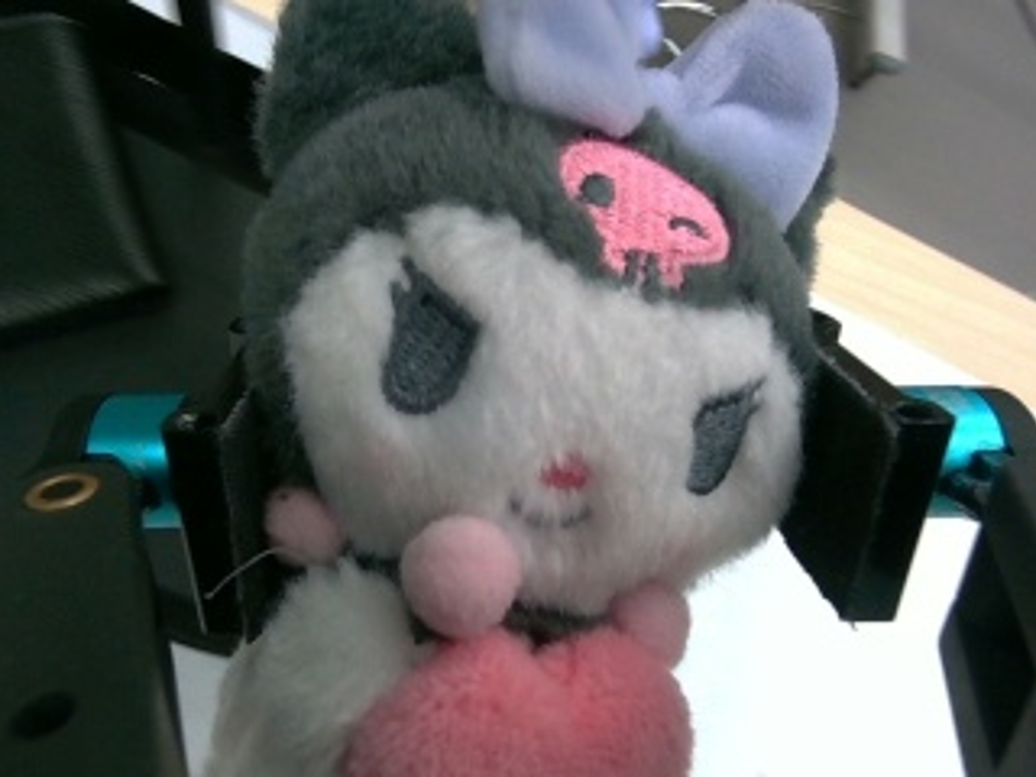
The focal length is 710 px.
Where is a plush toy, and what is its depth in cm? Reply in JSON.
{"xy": [529, 250], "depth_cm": 7.4}
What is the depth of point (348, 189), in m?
0.08
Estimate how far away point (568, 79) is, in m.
0.08
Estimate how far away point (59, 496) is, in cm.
7.3
